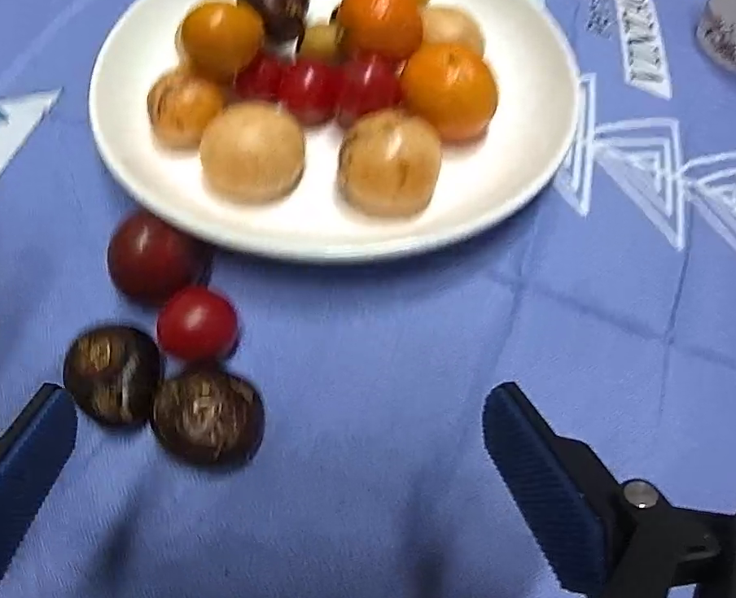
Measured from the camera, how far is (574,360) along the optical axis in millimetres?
203

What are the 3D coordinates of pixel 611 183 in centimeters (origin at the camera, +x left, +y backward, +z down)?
(-13.2, -23.9, -5.7)

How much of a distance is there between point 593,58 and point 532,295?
182mm

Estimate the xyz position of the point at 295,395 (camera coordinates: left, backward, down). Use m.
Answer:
(0.028, -0.194, 0.039)

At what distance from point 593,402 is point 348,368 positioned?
10.7 centimetres

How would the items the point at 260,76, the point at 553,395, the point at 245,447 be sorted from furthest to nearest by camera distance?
the point at 260,76 → the point at 553,395 → the point at 245,447

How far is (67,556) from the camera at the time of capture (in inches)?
6.31

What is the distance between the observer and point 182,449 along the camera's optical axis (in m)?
0.165

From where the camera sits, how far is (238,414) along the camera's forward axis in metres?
0.173

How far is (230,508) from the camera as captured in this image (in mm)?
176

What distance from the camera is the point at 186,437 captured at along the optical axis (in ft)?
0.542

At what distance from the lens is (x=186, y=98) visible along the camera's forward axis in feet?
0.667

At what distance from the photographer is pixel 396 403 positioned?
195 millimetres

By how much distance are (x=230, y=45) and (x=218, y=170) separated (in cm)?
5.7

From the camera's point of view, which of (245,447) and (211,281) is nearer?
(245,447)

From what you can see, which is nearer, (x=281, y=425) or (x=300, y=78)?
(x=281, y=425)

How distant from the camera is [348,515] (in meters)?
0.177

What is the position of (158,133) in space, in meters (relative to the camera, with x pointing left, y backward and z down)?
(0.097, -0.210, -0.077)

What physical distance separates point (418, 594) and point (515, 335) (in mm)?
111

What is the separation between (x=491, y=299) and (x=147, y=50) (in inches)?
9.10

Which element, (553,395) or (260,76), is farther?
(260,76)

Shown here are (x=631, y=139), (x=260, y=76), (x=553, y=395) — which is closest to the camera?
(x=553, y=395)

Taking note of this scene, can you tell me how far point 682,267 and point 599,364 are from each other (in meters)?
0.077
